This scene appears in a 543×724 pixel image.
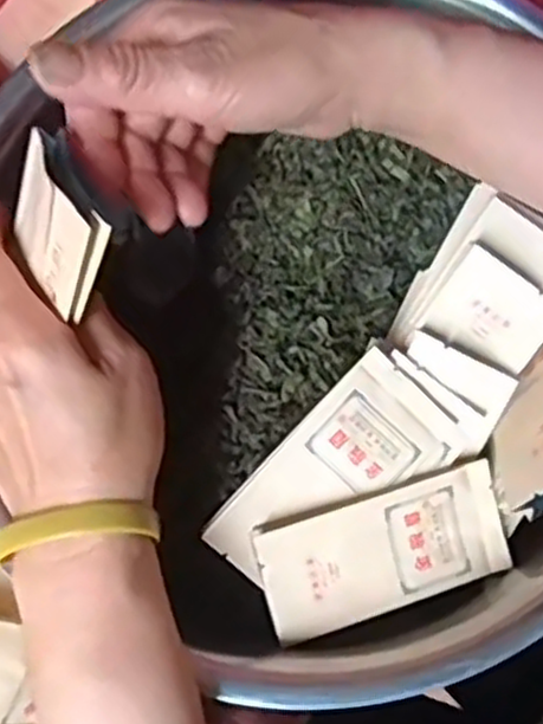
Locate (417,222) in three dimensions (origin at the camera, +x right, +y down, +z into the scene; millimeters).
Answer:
(72, -69, 430)

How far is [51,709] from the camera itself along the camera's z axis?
0.318 metres

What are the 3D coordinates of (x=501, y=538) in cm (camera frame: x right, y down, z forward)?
(10.3, 8.0, 38.6)

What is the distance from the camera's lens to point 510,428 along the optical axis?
0.383 m

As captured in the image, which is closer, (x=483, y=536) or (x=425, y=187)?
(x=483, y=536)

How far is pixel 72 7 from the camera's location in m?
0.497

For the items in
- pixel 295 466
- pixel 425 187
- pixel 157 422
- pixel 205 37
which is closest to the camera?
pixel 205 37

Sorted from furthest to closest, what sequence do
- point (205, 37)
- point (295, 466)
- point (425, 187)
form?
point (425, 187)
point (295, 466)
point (205, 37)

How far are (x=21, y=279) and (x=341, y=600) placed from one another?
0.614 ft

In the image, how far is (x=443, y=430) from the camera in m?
0.384

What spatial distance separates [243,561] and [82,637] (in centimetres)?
8.2

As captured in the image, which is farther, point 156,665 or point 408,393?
point 408,393

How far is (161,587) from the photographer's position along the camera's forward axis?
0.329 m

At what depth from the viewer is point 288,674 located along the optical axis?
352 mm

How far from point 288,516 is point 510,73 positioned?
7.74 inches

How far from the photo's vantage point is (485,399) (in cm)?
38.7

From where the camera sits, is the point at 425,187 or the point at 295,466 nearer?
the point at 295,466

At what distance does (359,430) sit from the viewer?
376 mm

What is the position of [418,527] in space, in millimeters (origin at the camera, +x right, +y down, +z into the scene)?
(65, 73, 379)

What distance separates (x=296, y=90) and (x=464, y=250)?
127 millimetres

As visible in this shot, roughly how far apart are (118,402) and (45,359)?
3.1 centimetres

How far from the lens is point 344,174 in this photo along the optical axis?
42.1 cm

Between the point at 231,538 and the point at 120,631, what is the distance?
0.075 meters
